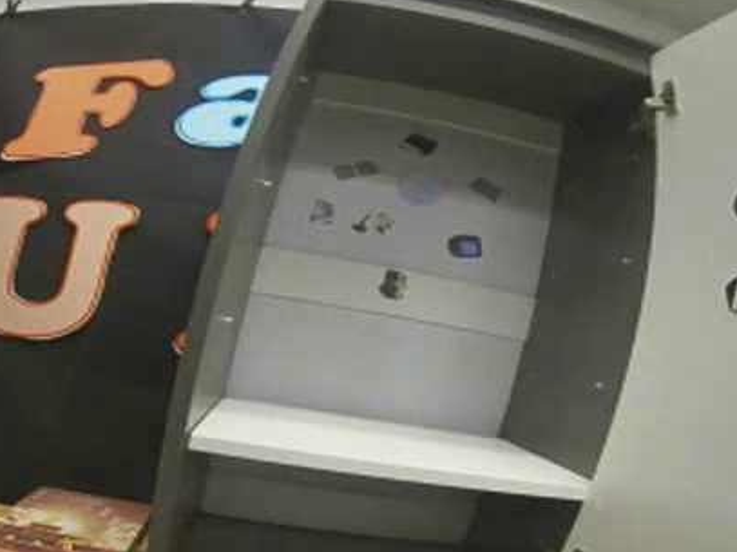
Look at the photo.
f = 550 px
Which is nearer to the camera, would you say: the point at (x=589, y=227) or the point at (x=171, y=286)? point at (x=589, y=227)
Quick one: depth of the point at (x=558, y=239) (centimetres)? Roughly is fine. Number only. 74
Please determine whether the point at (x=652, y=429) is closer to the camera than the point at (x=469, y=429). Yes.
Which is closest to the camera between the point at (x=189, y=449) and the point at (x=29, y=272)? point at (x=189, y=449)
